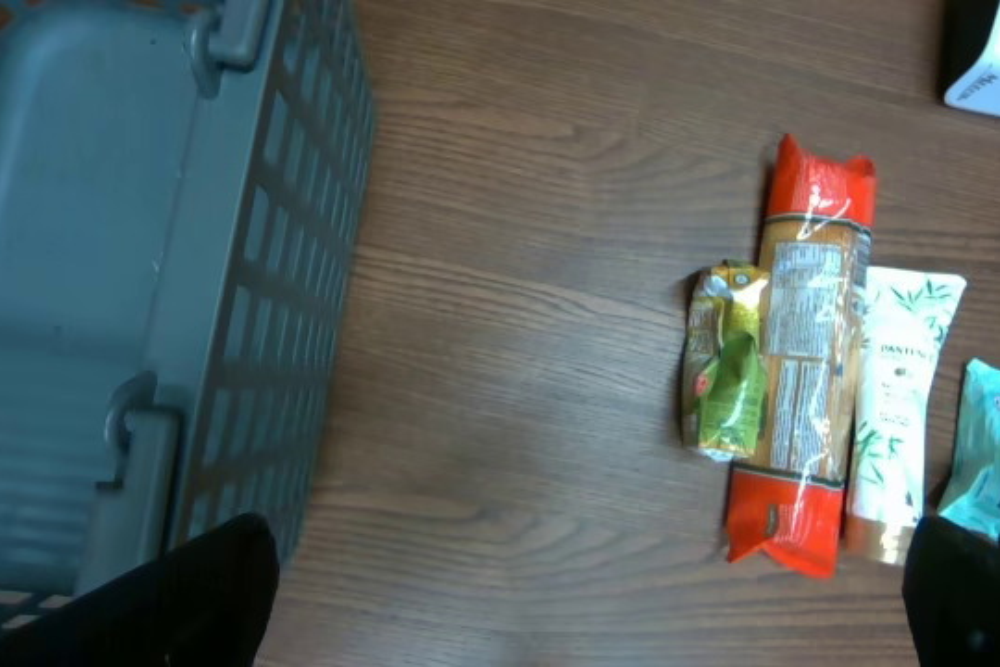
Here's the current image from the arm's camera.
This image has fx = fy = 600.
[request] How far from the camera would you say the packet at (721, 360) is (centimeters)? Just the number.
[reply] 39.7
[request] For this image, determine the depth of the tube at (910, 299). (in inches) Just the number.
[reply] 17.3
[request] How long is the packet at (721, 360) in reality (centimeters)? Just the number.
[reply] 12.8
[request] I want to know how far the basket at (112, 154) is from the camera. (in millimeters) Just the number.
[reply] 395
